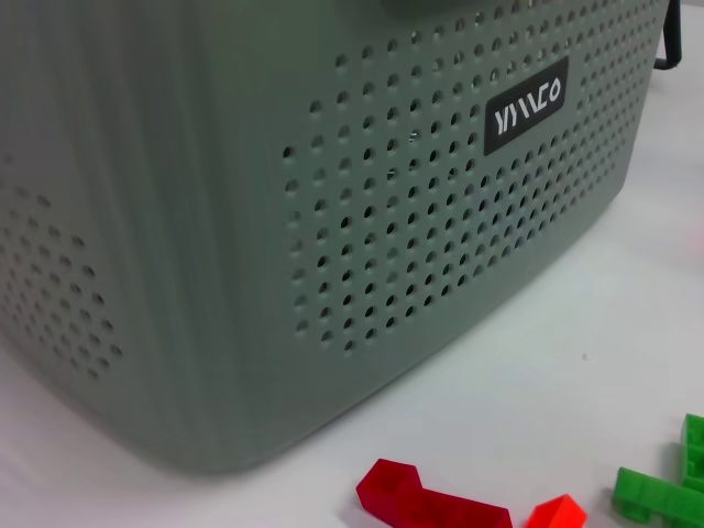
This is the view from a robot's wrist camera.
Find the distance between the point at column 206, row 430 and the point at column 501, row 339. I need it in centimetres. 14.7
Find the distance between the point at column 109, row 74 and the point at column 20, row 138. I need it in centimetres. 4.3
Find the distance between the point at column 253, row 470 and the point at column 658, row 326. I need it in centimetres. 19.5
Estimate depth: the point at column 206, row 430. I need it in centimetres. 21.9
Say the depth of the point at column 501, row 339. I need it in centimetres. 30.7
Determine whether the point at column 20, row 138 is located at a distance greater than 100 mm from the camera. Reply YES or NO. YES
